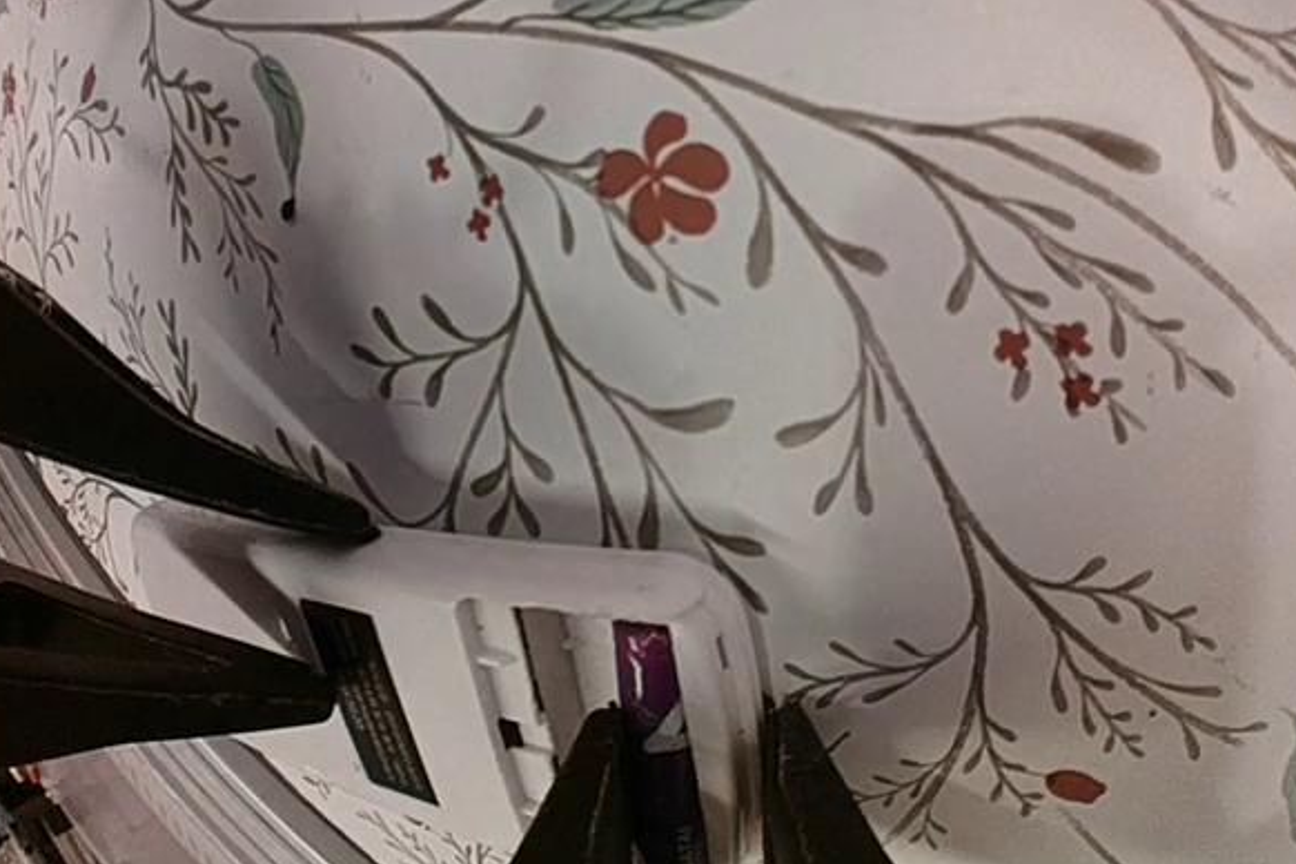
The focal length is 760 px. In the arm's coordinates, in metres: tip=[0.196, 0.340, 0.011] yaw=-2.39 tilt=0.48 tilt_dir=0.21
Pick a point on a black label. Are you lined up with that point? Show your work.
Black label: pixel (344, 635)
Where the gripper would land: (711, 716)
Error right in the picture ≈ -0.051 m
Error up in the picture ≈ 0.009 m
Picture right, in the arm's axes = (cos(yaw), sin(yaw)) = (cos(-2.39), sin(-2.39)) = (-0.731, -0.683)
Picture up, in the arm's axes = (-sin(yaw), cos(yaw)) = (0.683, -0.731)
Move = error right × picture right + error up × picture up = -0.051 × (-0.731, -0.683) + 0.009 × (0.683, -0.731) = (0.043, 0.028) m
New position = tip + move = (0.196, 0.340) + (0.043, 0.028) = (0.239, 0.368) m
Distance to move = √(0.043² + 0.028²) = 0.051 m
Lined up (within 0.02 m)? 0.051 ≥ 0.02, so no
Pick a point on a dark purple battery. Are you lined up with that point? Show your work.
Dark purple battery: pixel (646, 709)
Where the gripper would land: (711, 716)
Error right in the picture ≈ -0.002 m
Error up in the picture ≈ 0.011 m
Picture right, in the arm's axes = (cos(yaw), sin(yaw)) = (cos(-2.39), sin(-2.39)) = (-0.731, -0.683)
Picture up, in the arm's axes = (-sin(yaw), cos(yaw)) = (0.683, -0.731)
Move = error right × picture right + error up × picture up = -0.002 × (-0.731, -0.683) + 0.011 × (0.683, -0.731) = (0.009, -0.007) m
New position = tip + move = (0.196, 0.340) + (0.009, -0.007) = (0.205, 0.333) m
Distance to move = √(0.009² + (-0.007)²) = 0.011 m
Lined up (within 0.02 m)? 0.011 < 0.02, so yes
